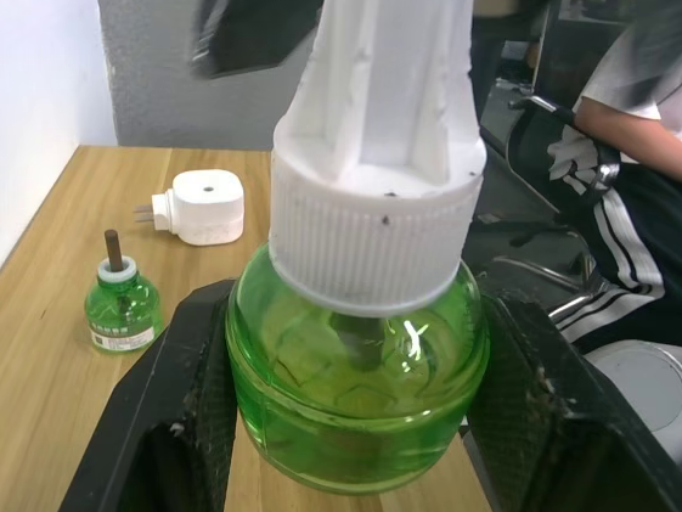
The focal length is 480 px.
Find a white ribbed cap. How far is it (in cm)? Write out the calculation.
Location: (377, 230)
Endpoints: (274, 137), (483, 145)
Size in pixels = sqrt((483 - 274)^2 + (145 - 137)^2) = 209 px
True size: about 2.6 cm
Distance = focal length * true size / size in pixels = 480 * 2.6 / 209 = 6.0 cm
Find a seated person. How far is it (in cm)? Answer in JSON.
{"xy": [630, 151], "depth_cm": 86.4}
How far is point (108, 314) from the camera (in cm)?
27.9
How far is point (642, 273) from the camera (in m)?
0.870
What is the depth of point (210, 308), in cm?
7.6
